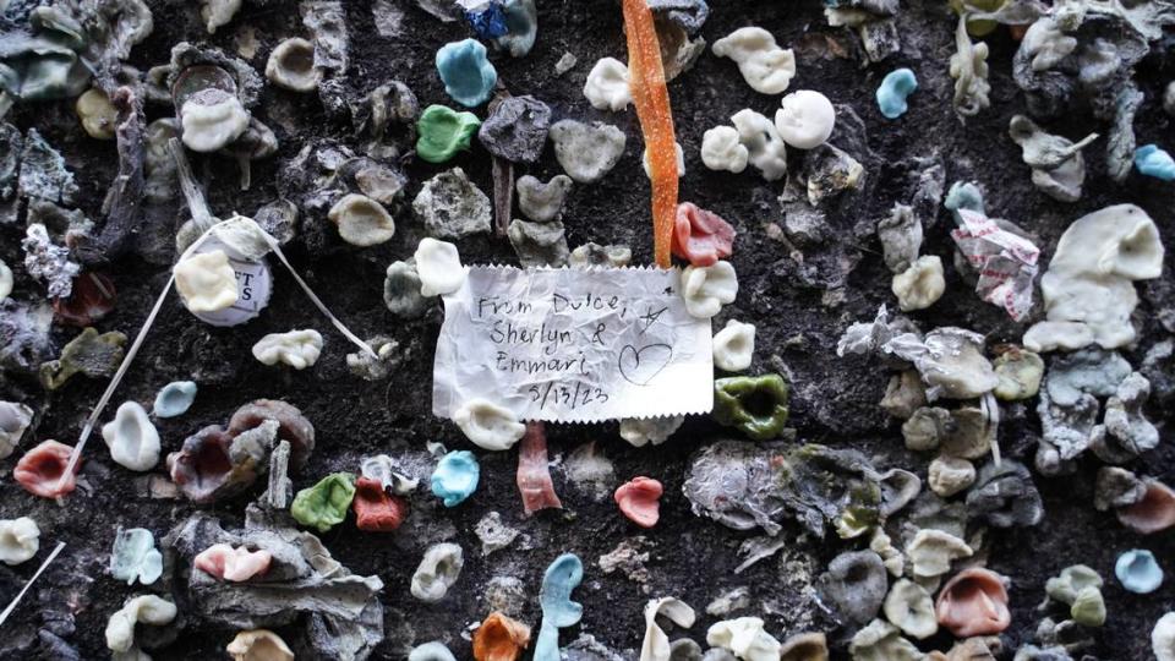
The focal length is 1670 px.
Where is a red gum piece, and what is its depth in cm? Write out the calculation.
Location: (535, 471)
Edge pixels: (530, 422), (539, 509)
Size in the image = sqrt((539 - 530)^2 + (509 - 422)^2) = 87 px
True size ≈ 2.8 cm
Distance from the camera = focal length * true size / size in the image = 1670 * 2.8 / 87 = 53.7 cm
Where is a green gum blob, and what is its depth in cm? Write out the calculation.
Location: (85, 358)
Edge pixels: (41, 378), (125, 338)
Size in the image = sqrt((125 - 41)^2 + (378 - 338)^2) = 93 px
True size ≈ 3.0 cm
Distance from the camera = focal length * true size / size in the image = 1670 * 3.0 / 93 = 53.9 cm
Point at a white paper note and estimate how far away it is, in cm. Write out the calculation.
Location: (572, 345)
Edge pixels: (437, 340), (711, 350)
Size in the image = sqrt((711 - 437)^2 + (350 - 340)^2) = 274 px
True size ≈ 9.0 cm
Distance from the camera = focal length * true size / size in the image = 1670 * 9.0 / 274 = 54.9 cm
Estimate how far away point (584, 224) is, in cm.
55.2
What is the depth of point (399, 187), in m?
0.54
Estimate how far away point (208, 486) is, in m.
0.53
